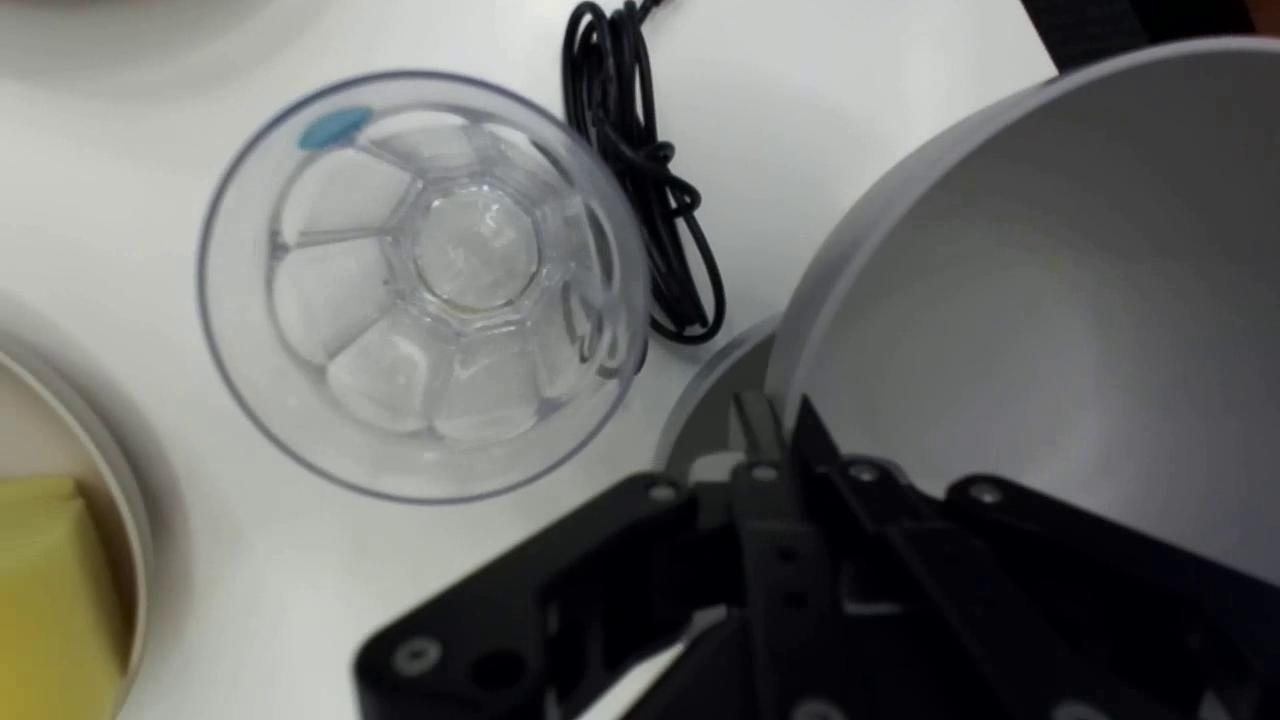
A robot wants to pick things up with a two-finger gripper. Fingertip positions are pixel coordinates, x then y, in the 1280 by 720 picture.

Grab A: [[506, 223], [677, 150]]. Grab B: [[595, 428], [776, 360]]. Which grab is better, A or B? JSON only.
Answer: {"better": "A", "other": "finger_hits_object"}

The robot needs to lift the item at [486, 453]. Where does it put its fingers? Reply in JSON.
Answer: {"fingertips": [[247, 113], [354, 198]]}

